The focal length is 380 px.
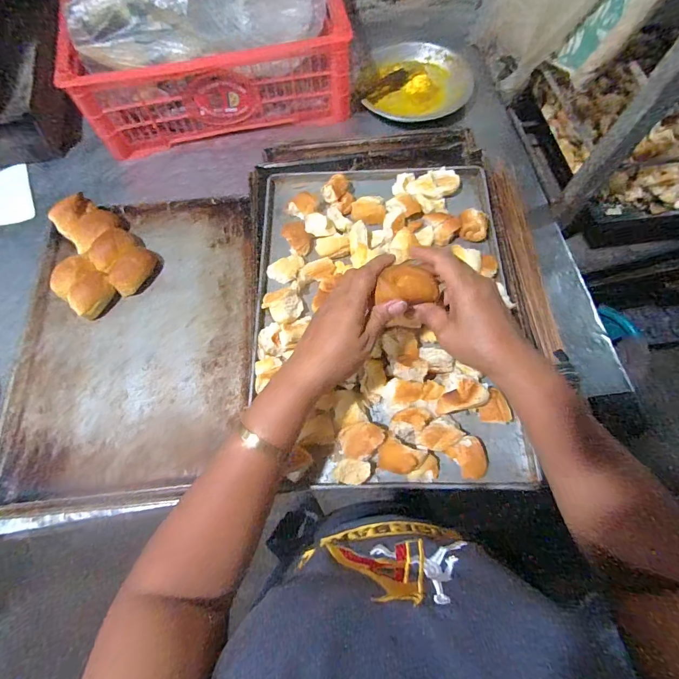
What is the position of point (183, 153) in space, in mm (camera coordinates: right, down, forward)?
(-290, -346, 698)

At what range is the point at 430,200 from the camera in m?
0.521

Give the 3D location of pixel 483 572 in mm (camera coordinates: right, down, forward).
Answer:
(108, 176, 283)

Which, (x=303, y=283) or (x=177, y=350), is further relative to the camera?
(x=177, y=350)

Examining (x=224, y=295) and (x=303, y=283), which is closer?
(x=303, y=283)

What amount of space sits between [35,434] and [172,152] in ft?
1.707

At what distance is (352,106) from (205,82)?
0.866 feet

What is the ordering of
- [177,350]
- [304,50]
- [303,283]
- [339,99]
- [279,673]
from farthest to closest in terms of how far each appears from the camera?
[339,99] > [304,50] > [177,350] > [303,283] > [279,673]

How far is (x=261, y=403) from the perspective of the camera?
1.095 ft

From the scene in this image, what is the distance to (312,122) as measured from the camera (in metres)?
0.696

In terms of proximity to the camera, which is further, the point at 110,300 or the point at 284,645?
the point at 110,300

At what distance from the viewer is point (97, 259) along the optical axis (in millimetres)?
559

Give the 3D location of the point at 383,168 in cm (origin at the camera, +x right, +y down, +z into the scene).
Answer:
(6.6, -26.0, 57.0)

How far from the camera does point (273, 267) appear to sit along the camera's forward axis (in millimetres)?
508

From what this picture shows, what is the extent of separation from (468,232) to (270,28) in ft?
1.533

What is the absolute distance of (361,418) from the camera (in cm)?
41.9

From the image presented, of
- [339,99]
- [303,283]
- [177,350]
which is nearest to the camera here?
[303,283]

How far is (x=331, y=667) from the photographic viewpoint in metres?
0.203

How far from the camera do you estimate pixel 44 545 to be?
487 mm

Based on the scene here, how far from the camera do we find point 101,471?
481mm

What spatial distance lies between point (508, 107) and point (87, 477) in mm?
919

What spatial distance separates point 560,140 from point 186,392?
75.5 centimetres

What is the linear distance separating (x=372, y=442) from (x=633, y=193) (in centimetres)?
62.3
